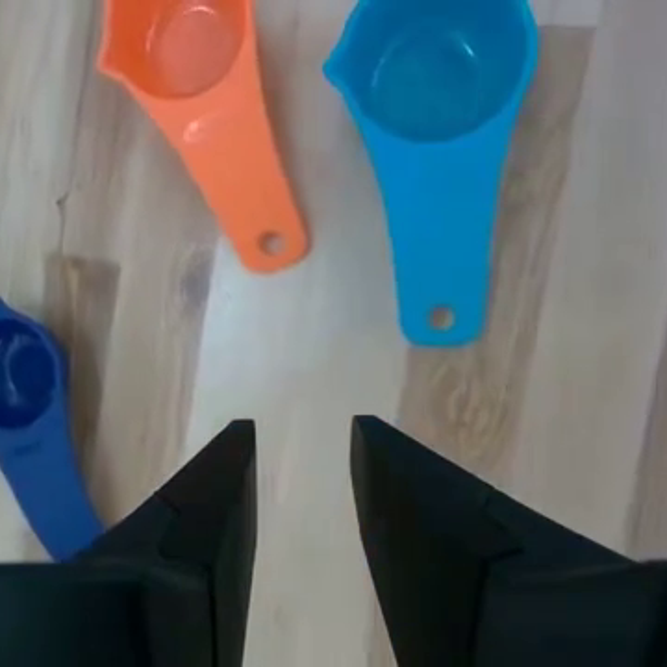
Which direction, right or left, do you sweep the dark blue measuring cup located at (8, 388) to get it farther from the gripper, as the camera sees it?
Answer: left
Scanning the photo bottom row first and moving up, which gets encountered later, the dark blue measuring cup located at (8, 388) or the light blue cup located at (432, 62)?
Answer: the light blue cup
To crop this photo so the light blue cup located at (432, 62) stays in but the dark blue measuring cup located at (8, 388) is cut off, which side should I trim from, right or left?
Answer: left
